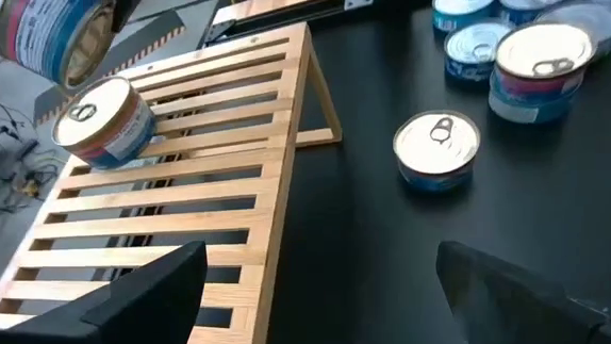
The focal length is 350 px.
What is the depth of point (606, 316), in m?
0.061
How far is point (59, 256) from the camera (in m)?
0.286
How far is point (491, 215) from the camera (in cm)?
35.1
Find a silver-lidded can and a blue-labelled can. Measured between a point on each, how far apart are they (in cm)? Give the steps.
Silver-lidded can: at (51, 33), depth: about 22.9 cm
Blue-labelled can: at (436, 140), depth: about 37.2 cm
Offset across the image: about 32.2 cm
Depth offset = 37.2 - 22.9 = 14.3 cm
Distance = sqrt(offset across the image^2 + depth offset^2) = sqrt(32.2^2 + 14.3^2) = 35.2 cm
